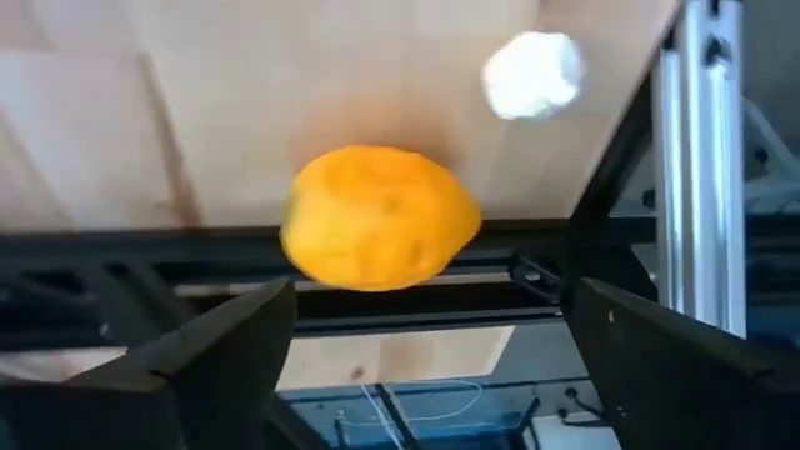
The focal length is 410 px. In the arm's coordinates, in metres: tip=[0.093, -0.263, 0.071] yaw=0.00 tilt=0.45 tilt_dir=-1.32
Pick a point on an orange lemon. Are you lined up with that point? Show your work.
Orange lemon: pixel (379, 235)
Going straight down, the gripper lands at: (415, 186)
Gap right in the picture ≈ -0.014 m
Gap up in the picture ≈ -0.008 m
Picture right, in the arm's axes = (cos(yaw), sin(yaw)) = (cos(0.00), sin(0.00)) = (1.000, 0.000)
Picture up, in the arm's axes = (-sin(yaw), cos(yaw)) = (0.000, 1.000)
Move = gap right × picture right + gap up × picture up = -0.014 × (1.000, 0.000) + (-0.008) × (0.000, 1.000) = (-0.014, -0.008) m
Goal = tip + move = (0.093, -0.263) + (-0.014, -0.008) = (0.079, -0.271) m
Distance to move = √((-0.014)² + (-0.008)²) = 0.016 m
Lined up (within 0.02 m)? 0.016 < 0.02, so yes
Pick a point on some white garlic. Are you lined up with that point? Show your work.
White garlic: pixel (534, 75)
Going straight down, the gripper lands at: (415, 186)
Gap right in the picture ≈ 0.043 m
Gap up in the picture ≈ 0.032 m
Picture right, in the arm's axes = (cos(yaw), sin(yaw)) = (cos(0.00), sin(0.00)) = (1.000, 0.000)
Picture up, in the arm's axes = (-sin(yaw), cos(yaw)) = (0.000, 1.000)
Move = gap right × picture right + gap up × picture up = 0.043 × (1.000, 0.000) + 0.032 × (0.000, 1.000) = (0.043, 0.032) m
Goal = tip + move = (0.093, -0.263) + (0.043, 0.032) = (0.136, -0.231) m
Distance to move = √(0.043² + 0.032²) = 0.054 m
Lined up (within 0.02 m)? 0.054 ≥ 0.02, so no
